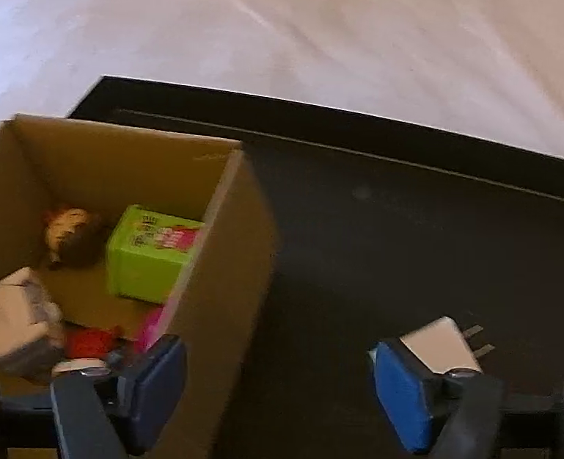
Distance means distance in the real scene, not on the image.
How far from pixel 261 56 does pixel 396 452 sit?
1.060 feet

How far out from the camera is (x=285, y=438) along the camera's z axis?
10.33 inches

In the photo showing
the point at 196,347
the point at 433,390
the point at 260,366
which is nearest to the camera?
the point at 433,390

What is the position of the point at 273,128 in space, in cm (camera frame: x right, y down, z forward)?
(-0.6, -6.9, 37.0)

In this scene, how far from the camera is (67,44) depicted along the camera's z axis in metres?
0.487

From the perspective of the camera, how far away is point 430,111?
1.233 ft

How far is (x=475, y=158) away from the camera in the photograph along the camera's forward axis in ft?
1.055

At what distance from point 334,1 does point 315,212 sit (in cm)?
23.9

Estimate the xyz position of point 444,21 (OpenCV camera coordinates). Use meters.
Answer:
(0.140, -0.179, 0.432)

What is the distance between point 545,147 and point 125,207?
27.7 centimetres

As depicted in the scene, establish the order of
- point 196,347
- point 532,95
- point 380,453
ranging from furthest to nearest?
point 532,95 > point 380,453 > point 196,347

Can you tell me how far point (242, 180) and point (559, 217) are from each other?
20.5 centimetres

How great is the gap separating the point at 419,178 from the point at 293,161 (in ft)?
0.275

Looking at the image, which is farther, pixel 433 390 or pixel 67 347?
pixel 67 347

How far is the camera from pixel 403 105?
1.254 ft

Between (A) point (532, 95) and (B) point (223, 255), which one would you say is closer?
(B) point (223, 255)

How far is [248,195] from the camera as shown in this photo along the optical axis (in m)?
0.246

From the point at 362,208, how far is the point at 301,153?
0.199 ft

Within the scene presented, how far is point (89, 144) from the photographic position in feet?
0.895

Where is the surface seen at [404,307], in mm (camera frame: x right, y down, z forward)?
(67, 43, 294)

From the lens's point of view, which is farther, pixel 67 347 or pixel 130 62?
pixel 130 62

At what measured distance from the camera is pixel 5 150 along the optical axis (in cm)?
28.2

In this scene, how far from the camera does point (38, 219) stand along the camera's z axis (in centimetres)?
31.9
